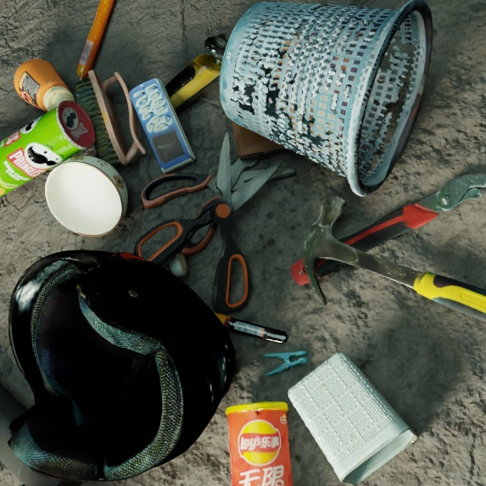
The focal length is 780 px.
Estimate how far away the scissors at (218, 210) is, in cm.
103.5
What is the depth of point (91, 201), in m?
1.027
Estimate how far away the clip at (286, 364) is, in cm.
92.9
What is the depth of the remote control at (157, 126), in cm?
106.1
